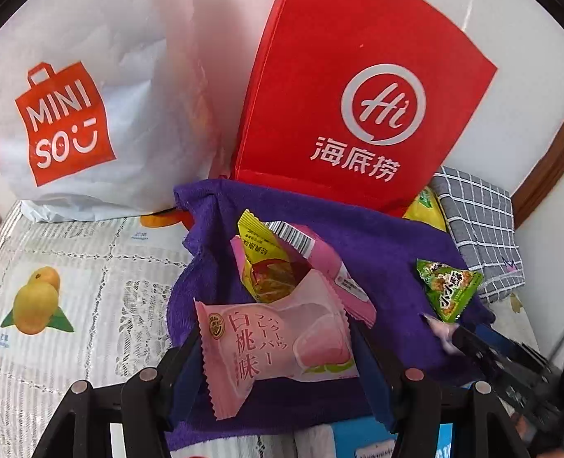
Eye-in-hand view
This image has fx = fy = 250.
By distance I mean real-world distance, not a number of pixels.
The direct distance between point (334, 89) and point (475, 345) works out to 0.24 m.
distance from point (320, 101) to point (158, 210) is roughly 0.18 m
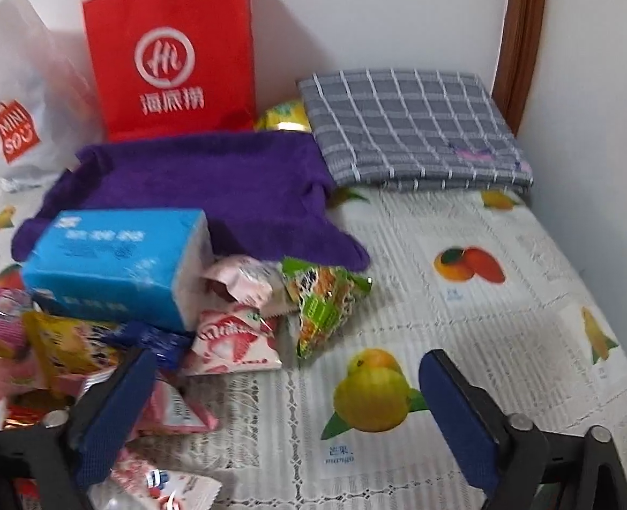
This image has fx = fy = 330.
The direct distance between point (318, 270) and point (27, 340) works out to 0.21 m.
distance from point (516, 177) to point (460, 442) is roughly 0.46 m
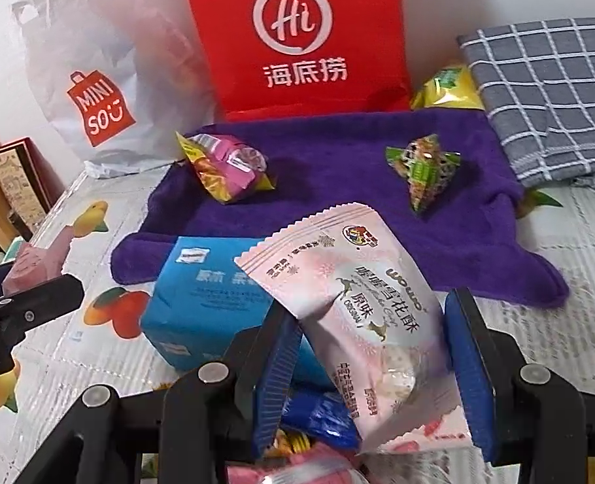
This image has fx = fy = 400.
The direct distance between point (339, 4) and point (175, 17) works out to 0.27 m.
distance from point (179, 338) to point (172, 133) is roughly 0.31 m
